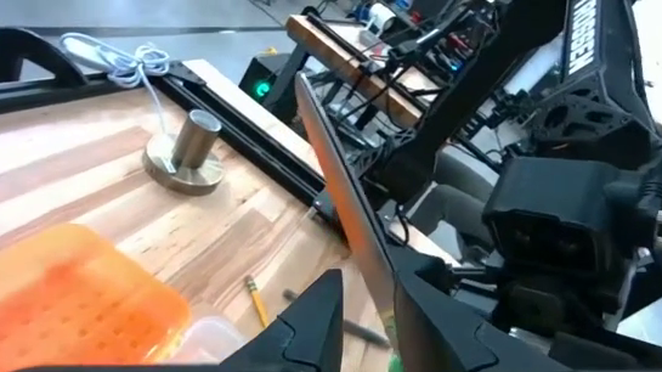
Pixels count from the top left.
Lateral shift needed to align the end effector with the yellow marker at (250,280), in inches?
4.3 inches left
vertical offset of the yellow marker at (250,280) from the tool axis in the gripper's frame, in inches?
6.1 inches down
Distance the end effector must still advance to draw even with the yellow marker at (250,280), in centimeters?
~29.2 centimeters
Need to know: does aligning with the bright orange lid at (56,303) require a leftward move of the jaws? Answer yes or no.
yes
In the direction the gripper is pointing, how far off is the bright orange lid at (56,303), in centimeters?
~16.3 centimeters
